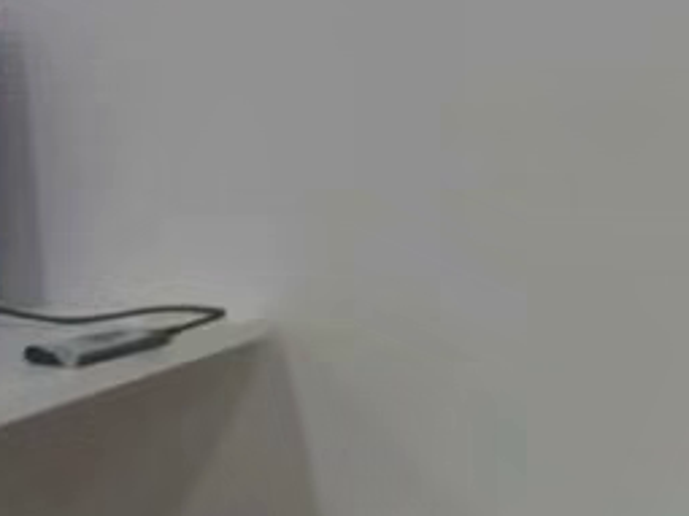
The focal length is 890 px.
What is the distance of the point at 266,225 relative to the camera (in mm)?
736

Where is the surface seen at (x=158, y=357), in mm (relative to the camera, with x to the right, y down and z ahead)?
(-113, 64, 586)

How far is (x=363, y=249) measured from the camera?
70.9cm

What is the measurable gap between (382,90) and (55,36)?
276mm

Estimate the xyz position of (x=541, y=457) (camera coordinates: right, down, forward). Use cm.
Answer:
(15.2, 15.5, 66.8)

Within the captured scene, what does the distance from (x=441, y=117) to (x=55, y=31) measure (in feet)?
1.069

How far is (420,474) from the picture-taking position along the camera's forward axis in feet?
2.308

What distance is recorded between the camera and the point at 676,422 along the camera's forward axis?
630mm

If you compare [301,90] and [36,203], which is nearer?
[301,90]

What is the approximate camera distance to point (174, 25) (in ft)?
2.475

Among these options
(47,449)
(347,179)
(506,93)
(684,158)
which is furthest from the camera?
(47,449)

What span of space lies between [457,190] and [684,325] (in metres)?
0.199

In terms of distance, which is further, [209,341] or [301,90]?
[301,90]

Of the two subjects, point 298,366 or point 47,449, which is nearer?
point 298,366

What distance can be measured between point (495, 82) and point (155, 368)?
315 mm

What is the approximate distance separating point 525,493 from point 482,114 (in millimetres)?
293

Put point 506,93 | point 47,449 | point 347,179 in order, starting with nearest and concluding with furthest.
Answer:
point 506,93, point 347,179, point 47,449

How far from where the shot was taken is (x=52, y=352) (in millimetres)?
544

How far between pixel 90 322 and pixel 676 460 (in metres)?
0.442

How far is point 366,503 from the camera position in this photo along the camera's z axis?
72.1cm

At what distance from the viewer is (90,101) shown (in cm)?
78.3

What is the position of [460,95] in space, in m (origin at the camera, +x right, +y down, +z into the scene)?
(0.089, -0.121, 0.677)

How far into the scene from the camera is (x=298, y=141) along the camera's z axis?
72.3cm
